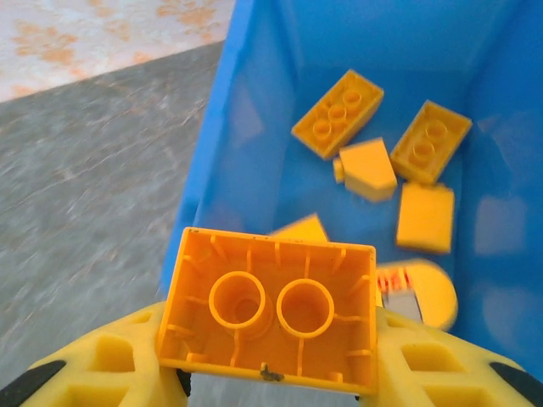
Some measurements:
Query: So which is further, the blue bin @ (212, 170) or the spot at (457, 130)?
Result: The spot at (457, 130).
